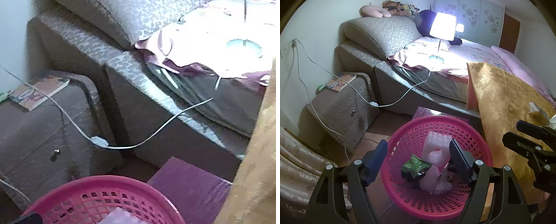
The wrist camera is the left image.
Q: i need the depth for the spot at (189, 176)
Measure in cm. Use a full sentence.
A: The spot at (189, 176) has a depth from the camera of 47.3 cm.
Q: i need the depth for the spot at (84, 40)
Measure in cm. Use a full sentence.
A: The spot at (84, 40) has a depth from the camera of 87.0 cm.
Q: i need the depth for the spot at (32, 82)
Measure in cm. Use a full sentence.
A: The spot at (32, 82) has a depth from the camera of 98.5 cm.
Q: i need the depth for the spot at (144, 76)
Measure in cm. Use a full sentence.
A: The spot at (144, 76) has a depth from the camera of 78.8 cm.
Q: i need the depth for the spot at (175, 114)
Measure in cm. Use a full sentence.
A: The spot at (175, 114) has a depth from the camera of 71.6 cm.
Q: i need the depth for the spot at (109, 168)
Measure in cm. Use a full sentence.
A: The spot at (109, 168) has a depth from the camera of 100.0 cm.
